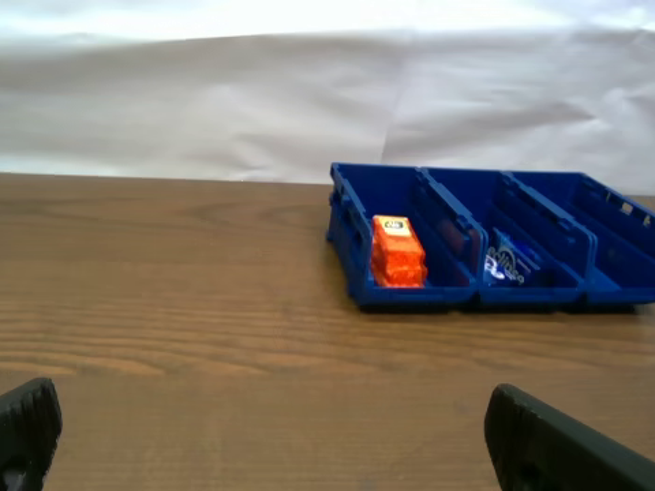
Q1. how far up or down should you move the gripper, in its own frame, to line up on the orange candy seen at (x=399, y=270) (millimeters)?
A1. Down by 127 mm.

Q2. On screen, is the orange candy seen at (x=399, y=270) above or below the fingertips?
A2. Above.

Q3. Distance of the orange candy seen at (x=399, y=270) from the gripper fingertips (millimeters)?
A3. Approximately 334 mm.

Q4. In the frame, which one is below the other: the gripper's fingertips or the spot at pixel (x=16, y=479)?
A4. The spot at pixel (x=16, y=479).

